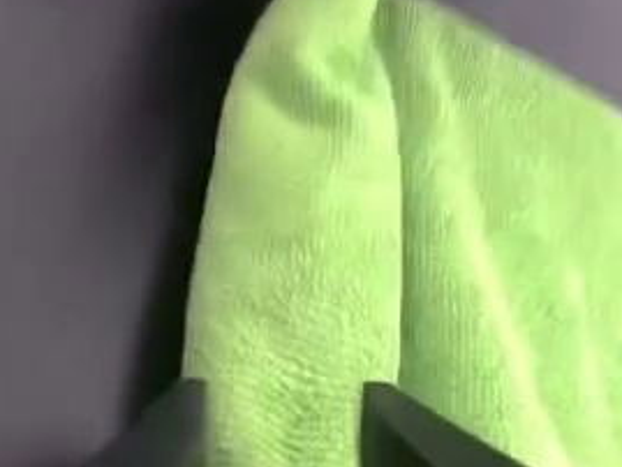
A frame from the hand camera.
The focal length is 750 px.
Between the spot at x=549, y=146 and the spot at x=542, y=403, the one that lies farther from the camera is the spot at x=549, y=146.
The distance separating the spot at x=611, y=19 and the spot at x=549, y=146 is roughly 4.0 in.
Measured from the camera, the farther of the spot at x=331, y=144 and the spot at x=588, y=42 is the spot at x=588, y=42.
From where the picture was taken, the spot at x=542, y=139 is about 8.0 in away.
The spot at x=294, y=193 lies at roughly 5.3 in from the camera.
